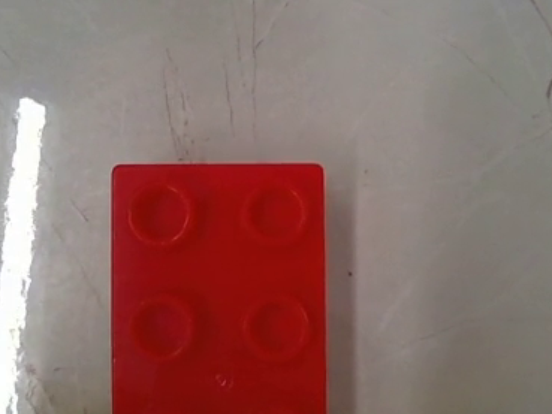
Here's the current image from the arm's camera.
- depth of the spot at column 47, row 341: 101 millimeters
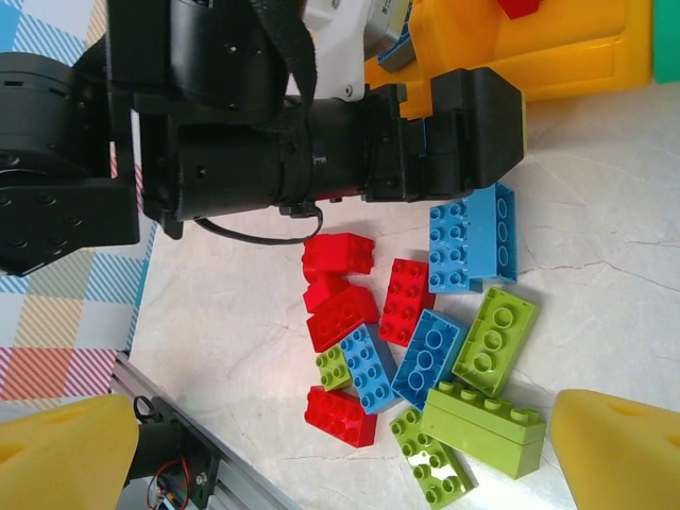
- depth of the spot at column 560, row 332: 250 millimeters
